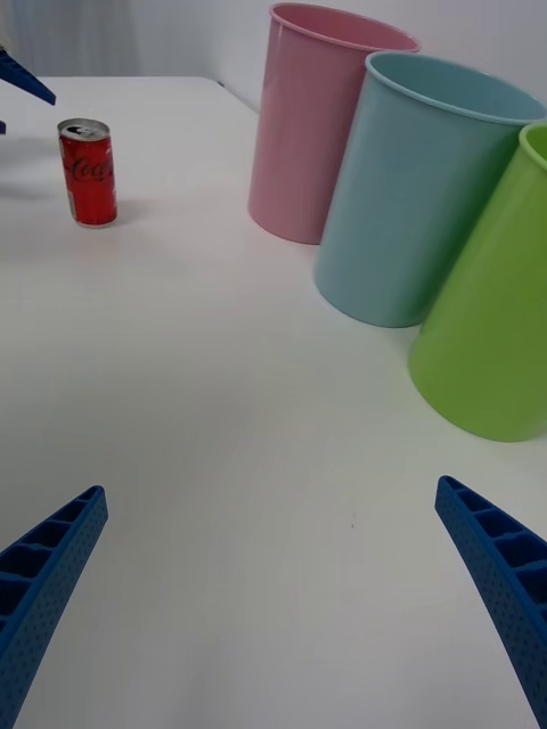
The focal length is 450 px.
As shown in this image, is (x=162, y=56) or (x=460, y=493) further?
(x=162, y=56)

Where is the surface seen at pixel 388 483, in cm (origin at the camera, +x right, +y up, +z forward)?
(9.3, -9.0, 35.0)

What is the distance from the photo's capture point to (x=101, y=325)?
0.409 meters

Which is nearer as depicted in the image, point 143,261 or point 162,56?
point 143,261

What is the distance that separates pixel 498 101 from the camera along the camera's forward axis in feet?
1.363

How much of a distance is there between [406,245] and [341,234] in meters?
0.068

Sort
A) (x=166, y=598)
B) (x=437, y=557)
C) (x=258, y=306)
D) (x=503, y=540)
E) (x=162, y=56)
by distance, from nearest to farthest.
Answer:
(x=503, y=540) < (x=166, y=598) < (x=437, y=557) < (x=258, y=306) < (x=162, y=56)

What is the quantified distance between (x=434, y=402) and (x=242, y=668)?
0.886 ft

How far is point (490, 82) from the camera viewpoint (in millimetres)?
416

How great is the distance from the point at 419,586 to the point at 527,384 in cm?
17.7

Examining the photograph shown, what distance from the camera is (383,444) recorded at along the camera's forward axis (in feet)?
1.231

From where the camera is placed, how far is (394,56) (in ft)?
1.339

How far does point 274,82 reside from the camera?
463 mm

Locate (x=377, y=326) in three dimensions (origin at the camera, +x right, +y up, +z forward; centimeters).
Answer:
(11.6, 4.5, 48.0)

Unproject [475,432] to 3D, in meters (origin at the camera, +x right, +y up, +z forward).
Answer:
(0.185, -0.058, 0.399)

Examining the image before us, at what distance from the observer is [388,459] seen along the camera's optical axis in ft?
1.199

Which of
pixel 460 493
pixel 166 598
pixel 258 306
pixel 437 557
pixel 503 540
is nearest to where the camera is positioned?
pixel 503 540

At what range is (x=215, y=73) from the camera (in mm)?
936

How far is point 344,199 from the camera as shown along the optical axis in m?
0.421

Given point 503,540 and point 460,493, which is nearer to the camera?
point 503,540

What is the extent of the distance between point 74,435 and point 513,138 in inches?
15.53

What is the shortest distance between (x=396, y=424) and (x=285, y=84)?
1.166 feet

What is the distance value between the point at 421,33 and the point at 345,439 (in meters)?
0.515
